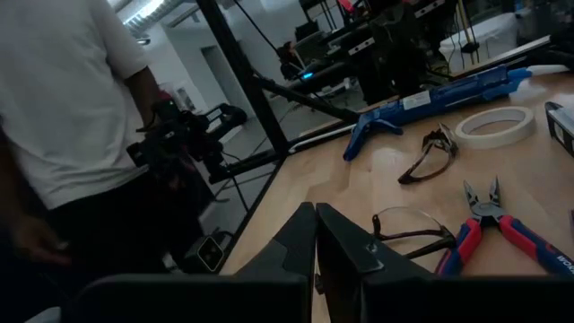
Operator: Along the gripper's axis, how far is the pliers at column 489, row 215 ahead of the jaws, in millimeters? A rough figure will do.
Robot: Estimated 157 mm.
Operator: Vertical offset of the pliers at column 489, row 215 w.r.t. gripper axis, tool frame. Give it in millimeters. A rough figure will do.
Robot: That's 95 mm down, gripper frame.
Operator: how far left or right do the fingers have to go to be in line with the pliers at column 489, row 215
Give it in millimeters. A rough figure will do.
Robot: 189 mm to the right, approximately.
